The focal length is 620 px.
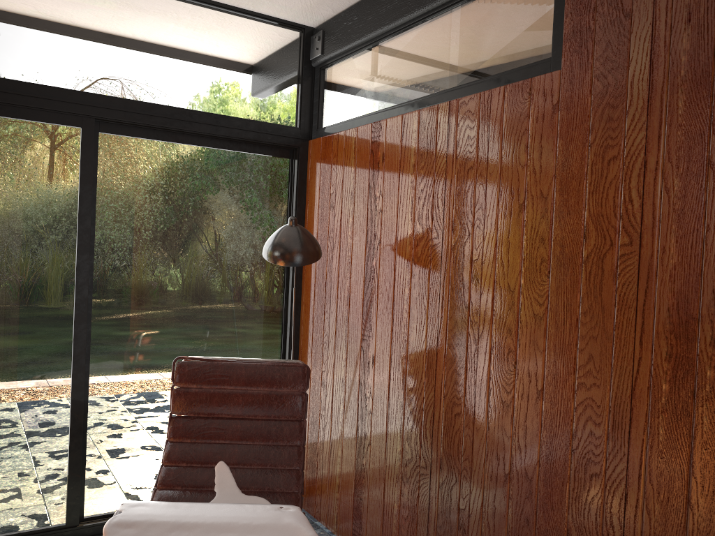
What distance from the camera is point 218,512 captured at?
74.8 inches

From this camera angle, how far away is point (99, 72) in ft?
9.20

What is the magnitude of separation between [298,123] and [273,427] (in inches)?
64.0

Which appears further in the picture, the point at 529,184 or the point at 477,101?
the point at 477,101

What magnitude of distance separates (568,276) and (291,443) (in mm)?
1360

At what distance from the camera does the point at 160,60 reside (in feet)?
9.66

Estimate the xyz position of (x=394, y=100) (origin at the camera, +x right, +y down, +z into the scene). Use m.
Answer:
(0.16, -0.75, 2.75)

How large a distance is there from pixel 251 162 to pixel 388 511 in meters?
1.84

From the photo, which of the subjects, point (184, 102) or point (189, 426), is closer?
point (189, 426)

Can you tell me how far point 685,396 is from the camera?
156 centimetres

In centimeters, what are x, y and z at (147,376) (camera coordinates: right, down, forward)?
(-102, 53, 302)

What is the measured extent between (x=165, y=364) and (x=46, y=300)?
0.63 meters

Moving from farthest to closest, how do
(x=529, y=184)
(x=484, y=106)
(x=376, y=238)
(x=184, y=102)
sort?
1. (x=184, y=102)
2. (x=376, y=238)
3. (x=484, y=106)
4. (x=529, y=184)

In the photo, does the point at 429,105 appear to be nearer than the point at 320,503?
Yes

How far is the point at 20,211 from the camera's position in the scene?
8.74ft

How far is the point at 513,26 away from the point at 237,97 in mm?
1529

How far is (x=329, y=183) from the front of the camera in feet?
10.3

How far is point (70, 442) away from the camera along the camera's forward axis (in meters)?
2.80

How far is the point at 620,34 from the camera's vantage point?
175cm

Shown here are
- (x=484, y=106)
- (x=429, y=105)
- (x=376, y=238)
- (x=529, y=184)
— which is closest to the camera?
(x=529, y=184)

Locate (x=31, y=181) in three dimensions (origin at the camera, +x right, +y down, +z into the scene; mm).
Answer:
(-1411, -373, 2682)

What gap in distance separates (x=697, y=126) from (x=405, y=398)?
150cm

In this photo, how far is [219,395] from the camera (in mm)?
2618
